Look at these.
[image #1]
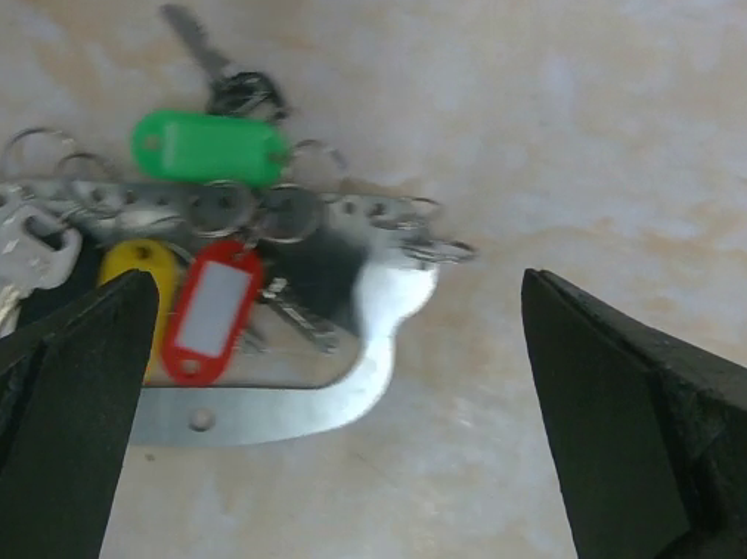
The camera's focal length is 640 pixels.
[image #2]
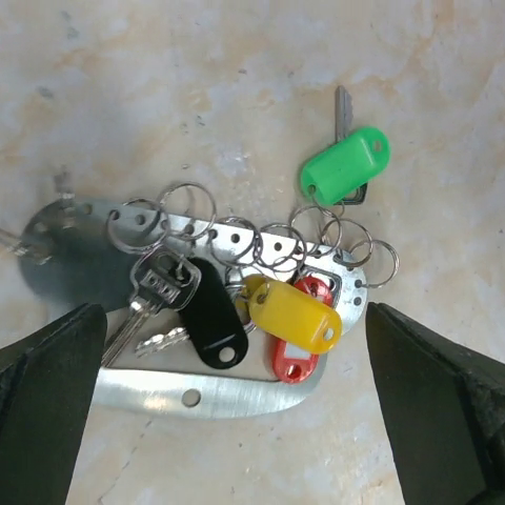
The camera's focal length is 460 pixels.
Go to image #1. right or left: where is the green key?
Left
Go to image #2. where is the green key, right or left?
Right
